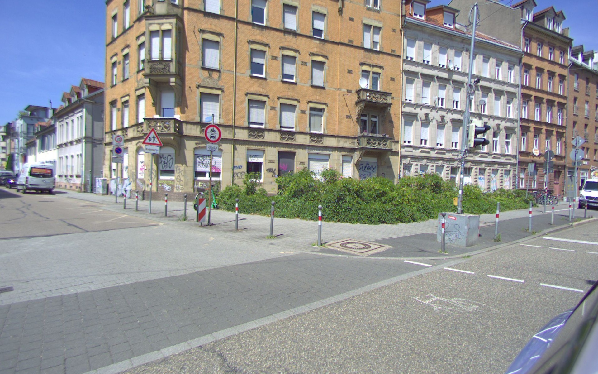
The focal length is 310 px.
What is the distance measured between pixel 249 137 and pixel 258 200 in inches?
307

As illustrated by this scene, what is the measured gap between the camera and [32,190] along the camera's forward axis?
2657 centimetres

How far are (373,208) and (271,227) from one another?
3975 millimetres

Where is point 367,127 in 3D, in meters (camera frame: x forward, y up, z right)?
(24.58, 4.27, 5.72)

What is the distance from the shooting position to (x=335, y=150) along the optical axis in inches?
926

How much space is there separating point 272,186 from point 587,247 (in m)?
16.6

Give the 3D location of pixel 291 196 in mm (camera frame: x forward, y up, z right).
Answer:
(13476, -538, -140)

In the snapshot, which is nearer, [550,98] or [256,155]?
[256,155]

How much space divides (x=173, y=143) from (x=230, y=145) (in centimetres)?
352

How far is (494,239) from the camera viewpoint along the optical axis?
343 inches

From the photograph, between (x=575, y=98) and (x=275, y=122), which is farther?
(x=575, y=98)

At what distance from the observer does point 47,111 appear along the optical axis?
198 feet

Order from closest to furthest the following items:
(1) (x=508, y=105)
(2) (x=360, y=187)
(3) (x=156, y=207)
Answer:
(2) (x=360, y=187) → (3) (x=156, y=207) → (1) (x=508, y=105)

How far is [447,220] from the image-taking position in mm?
6908

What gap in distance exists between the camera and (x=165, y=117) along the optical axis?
18.6 meters

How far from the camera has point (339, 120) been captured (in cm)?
2348

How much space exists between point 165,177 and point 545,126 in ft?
125

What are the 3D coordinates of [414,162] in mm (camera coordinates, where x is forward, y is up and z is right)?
(26451, 1759, 10206)

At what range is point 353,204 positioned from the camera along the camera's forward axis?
11.4m

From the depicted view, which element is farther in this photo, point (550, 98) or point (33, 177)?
point (550, 98)

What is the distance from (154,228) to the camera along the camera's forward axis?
9153 mm

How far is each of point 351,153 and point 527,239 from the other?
1562 cm

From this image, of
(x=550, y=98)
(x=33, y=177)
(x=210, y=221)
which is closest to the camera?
(x=210, y=221)
